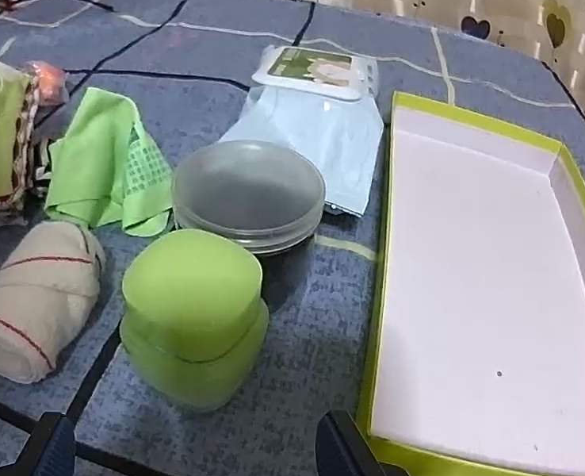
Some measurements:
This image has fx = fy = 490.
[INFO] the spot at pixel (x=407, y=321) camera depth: 24.3 centimeters
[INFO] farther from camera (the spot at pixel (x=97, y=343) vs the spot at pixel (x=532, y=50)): the spot at pixel (x=532, y=50)
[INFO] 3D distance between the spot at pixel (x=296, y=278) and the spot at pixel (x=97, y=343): 10.8 centimeters
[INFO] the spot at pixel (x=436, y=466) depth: 16.8 centimeters
